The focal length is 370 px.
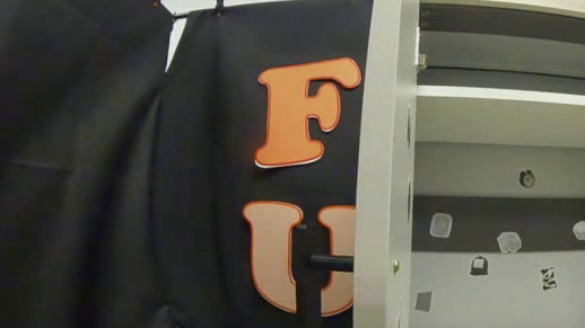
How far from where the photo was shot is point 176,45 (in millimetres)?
1051

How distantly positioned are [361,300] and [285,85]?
2.776ft

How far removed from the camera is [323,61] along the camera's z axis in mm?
931

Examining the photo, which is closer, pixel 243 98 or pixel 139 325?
pixel 139 325

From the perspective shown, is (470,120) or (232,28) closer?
(470,120)

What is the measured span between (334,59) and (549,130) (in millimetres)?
600

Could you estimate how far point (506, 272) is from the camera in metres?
0.610

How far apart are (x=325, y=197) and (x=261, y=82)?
15.46 inches

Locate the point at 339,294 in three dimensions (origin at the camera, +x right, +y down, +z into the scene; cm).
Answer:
(9.8, 36.1, 82.5)

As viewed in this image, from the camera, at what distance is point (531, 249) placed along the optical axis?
595 millimetres

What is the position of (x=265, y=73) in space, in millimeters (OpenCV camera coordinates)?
(-83, -275, 966)

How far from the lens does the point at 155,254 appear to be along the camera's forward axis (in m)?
0.864

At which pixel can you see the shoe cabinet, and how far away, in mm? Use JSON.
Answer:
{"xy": [552, 124], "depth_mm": 443}

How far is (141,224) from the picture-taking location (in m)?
0.846

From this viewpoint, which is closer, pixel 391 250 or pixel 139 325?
pixel 391 250

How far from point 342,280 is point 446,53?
0.627 m

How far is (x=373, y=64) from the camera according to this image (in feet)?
0.575

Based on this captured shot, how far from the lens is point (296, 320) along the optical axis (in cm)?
85.4
